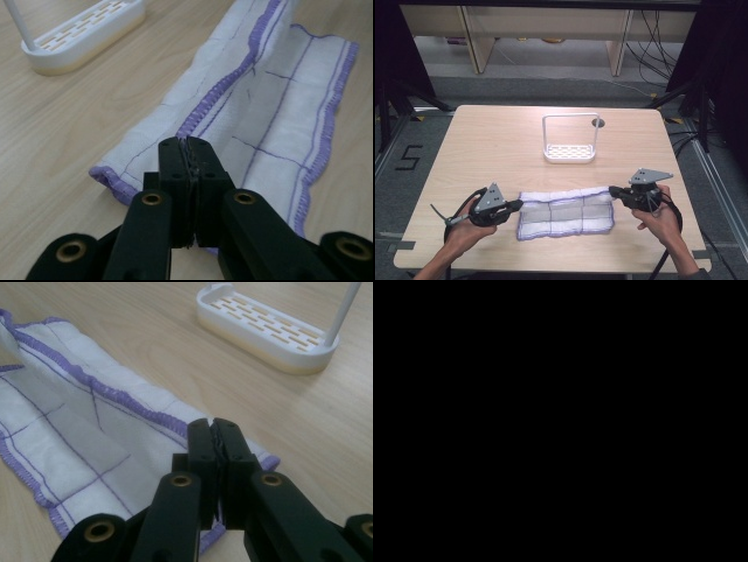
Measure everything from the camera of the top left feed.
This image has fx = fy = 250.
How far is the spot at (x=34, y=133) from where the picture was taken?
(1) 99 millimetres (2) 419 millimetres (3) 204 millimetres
(3)

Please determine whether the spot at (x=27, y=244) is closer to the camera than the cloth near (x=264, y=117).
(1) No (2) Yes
(2)

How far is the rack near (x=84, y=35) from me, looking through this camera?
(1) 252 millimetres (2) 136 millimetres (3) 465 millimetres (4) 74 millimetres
(1)

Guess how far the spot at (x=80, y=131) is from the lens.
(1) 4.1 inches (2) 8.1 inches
(2)

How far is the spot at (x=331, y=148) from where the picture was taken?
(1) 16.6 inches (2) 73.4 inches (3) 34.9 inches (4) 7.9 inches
(4)

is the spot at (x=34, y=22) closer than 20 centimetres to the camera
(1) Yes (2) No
(2)

